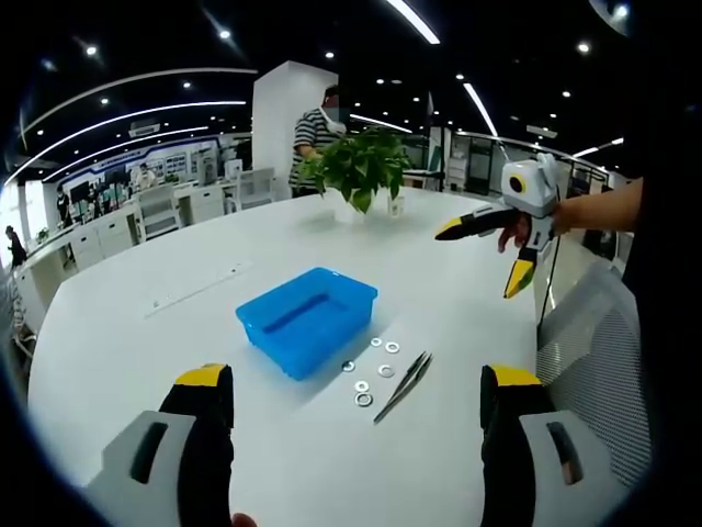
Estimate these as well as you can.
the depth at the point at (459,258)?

564 mm

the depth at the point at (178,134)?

3606 mm

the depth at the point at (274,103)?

2781 mm

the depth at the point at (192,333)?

287 mm

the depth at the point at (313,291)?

381 mm

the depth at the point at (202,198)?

2136 mm

